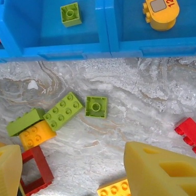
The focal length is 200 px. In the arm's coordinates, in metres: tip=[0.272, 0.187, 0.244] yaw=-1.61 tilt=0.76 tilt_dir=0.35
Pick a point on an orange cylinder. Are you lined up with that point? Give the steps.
Orange cylinder: pixel (161, 6)
Where the gripper would land if lowered straight down: (122, 135)
Offset right in the picture ≈ 0.073 m
Offset up in the picture ≈ 0.179 m
Picture right, in the arm's axes = (cos(yaw), sin(yaw)) = (cos(-1.61), sin(-1.61)) = (-0.039, -0.999)
Picture up, in the arm's axes = (-sin(yaw), cos(yaw)) = (0.999, -0.039)
Move = offset right × picture right + offset up × picture up = 0.073 × (-0.039, -0.999) + 0.179 × (0.999, -0.039) = (0.176, -0.080) m
Goal = tip + move = (0.272, 0.187) + (0.176, -0.080) = (0.448, 0.107) m
Distance to move = √(0.176² + (-0.080)²) = 0.193 m
Lined up (within 0.02 m)? 0.193 ≥ 0.02, so no
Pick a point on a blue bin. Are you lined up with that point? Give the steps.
Blue bin: pixel (55, 49)
Where the gripper would land if lowered straight down: (122, 135)
Offset right in the picture ≈ -0.085 m
Offset up in the picture ≈ 0.129 m
Picture right, in the arm's axes = (cos(yaw), sin(yaw)) = (cos(-1.61), sin(-1.61)) = (-0.039, -0.999)
Picture up, in the arm's axes = (-sin(yaw), cos(yaw)) = (0.999, -0.039)
Move = offset right × picture right + offset up × picture up = -0.085 × (-0.039, -0.999) + 0.129 × (0.999, -0.039) = (0.132, 0.080) m
Goal = tip + move = (0.272, 0.187) + (0.132, 0.080) = (0.404, 0.267) m
Distance to move = √(0.132² + 0.080²) = 0.154 m
Lined up (within 0.02 m)? 0.154 ≥ 0.02, so no
